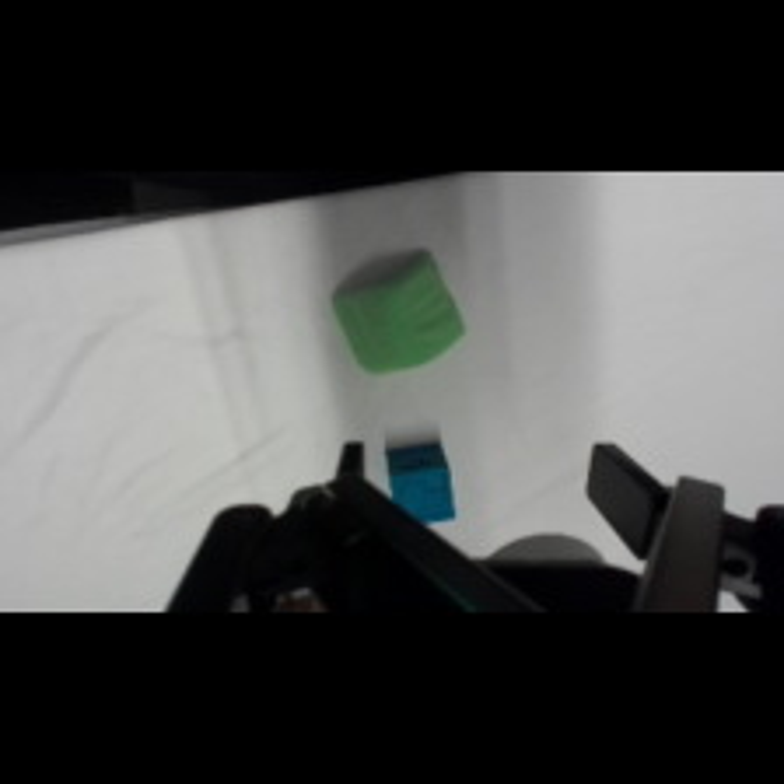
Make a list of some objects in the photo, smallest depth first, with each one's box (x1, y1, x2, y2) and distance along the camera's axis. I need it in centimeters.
1. green block: [332, 256, 466, 374], 35.3 cm
2. blue cube: [388, 444, 455, 525], 38.6 cm

